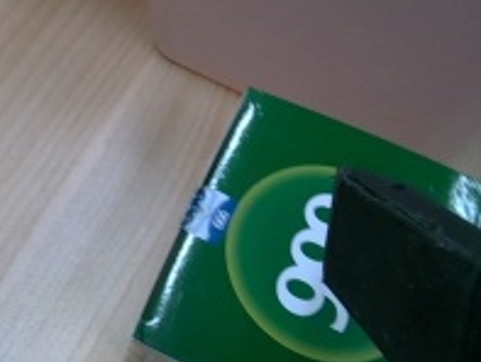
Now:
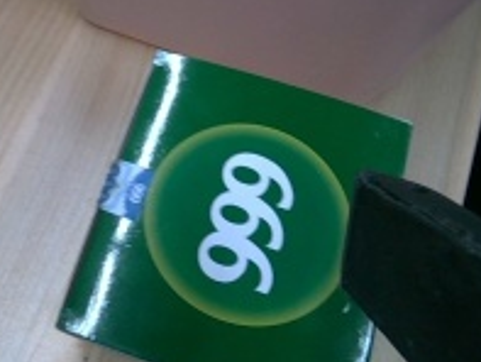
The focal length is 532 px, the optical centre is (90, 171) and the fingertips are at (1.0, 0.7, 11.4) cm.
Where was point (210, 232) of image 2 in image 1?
[289, 265]
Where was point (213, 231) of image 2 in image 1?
[292, 265]
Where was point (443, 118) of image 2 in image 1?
out of view
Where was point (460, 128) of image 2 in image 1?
out of view
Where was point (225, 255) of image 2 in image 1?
[303, 290]
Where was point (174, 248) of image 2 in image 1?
[254, 277]
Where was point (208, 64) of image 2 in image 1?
[295, 106]
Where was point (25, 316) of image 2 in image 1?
[76, 330]
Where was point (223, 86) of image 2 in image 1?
[308, 128]
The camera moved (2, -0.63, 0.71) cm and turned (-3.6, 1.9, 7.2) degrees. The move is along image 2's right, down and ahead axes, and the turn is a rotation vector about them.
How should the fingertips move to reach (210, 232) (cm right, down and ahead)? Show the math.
Same point in image 1: (289, 265)
Lens distortion: small
With the camera's turn undone = (289, 265) rotated by (3.6, -1.9, -7.2) degrees = (276, 206)
Disparity in x = 276 - 210 = 66 px
Pixels from centre = 276 - 90 = 186 px
Depth = (focal length × move right - pixels from centre × move ahead) / disparity = (532 × 2 - 186 × 0.71) / 66 = (1064 - 132.06) / 66 = 931.94 / 66 = 14.1 cm
Right of the camera = (x - centre x) × depth / focal length = (210 - 90) × 14.1 / 532 = 3.2 cm
Down from the camera = (y - centre y) × depth / focal length = (232 - 171) × 14.1 / 532 = 1.6 cm
From the fingertips = (right, down, depth) - fingertips = (3.2, 1.6, 14.1) - (1.0, 0.7, 11.4) = (2.2, 0.9, 2.7) cm
Would closing now pinch that exact spot? no
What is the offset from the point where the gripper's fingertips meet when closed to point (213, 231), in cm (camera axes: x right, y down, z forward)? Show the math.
Same point in image 1: (292, 265)
Lens distortion: small
With the camera's turn undone = (292, 265) rotated by (3.6, -1.9, -7.2) degrees = (279, 206)
Disparity in x = 279 - 213 = 66 px
Pixels from centre = 279 - 90 = 189 px
Depth = (focal length × move right - pixels from centre × move ahead) / disparity = (532 × 2 - 189 × 0.71) / 66 = (1064 - 134.19) / 66 = 929.81 / 66 = 14.1 cm
Right of the camera = (x - centre x) × depth / focal length = (213 - 90) × 14.1 / 532 = 3.3 cm
Down from the camera = (y - centre y) × depth / focal length = (231 - 171) × 14.1 / 532 = 1.6 cm
From the fingertips = (right, down, depth) - fingertips = (3.3, 1.6, 14.1) - (1.0, 0.7, 11.4) = (2.3, 0.9, 2.7) cm
Would closing now pinch that exact spot? no
